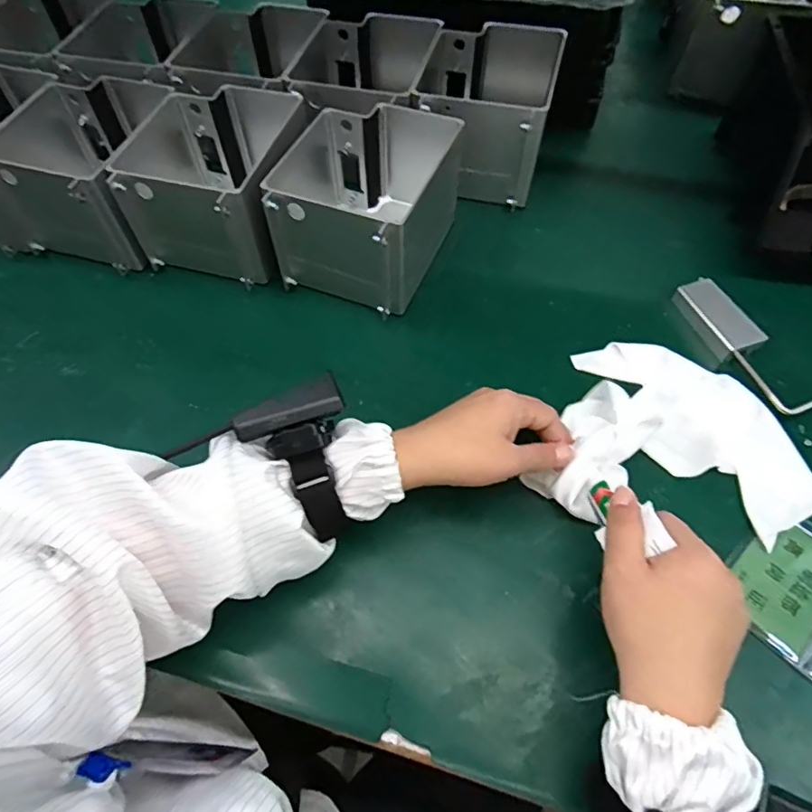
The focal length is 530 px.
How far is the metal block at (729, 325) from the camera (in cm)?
47.5
